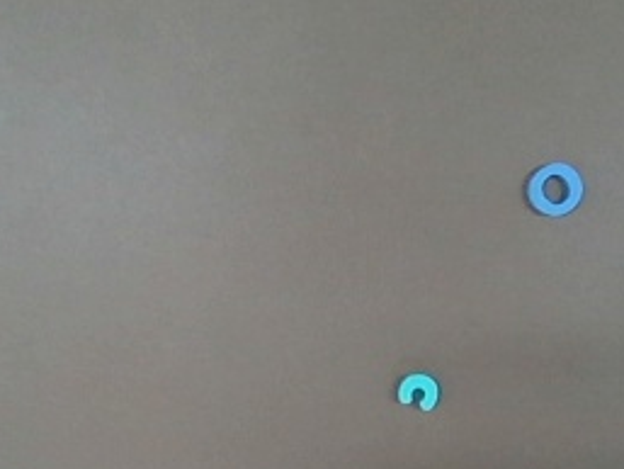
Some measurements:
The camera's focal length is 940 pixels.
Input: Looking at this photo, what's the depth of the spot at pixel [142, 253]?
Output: 605 millimetres
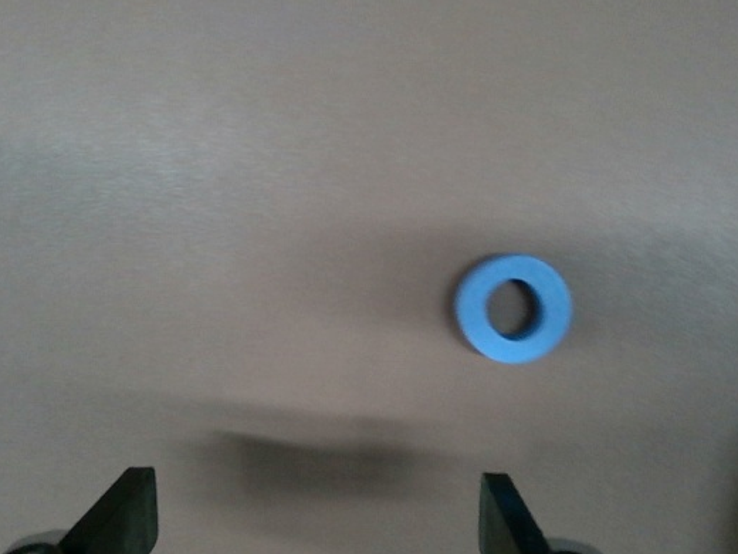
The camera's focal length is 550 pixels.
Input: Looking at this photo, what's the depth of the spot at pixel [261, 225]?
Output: 170 millimetres
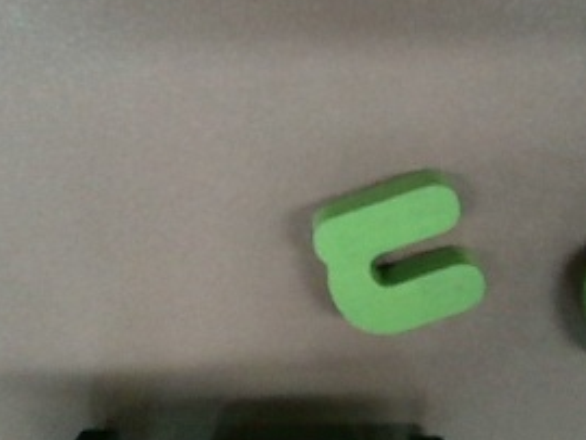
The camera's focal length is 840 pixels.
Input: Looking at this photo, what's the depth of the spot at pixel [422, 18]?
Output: 131 millimetres
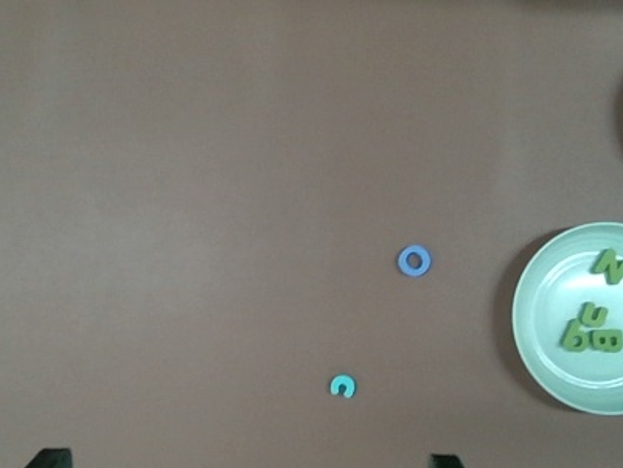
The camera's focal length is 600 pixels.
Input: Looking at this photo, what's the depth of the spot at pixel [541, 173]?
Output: 669 millimetres
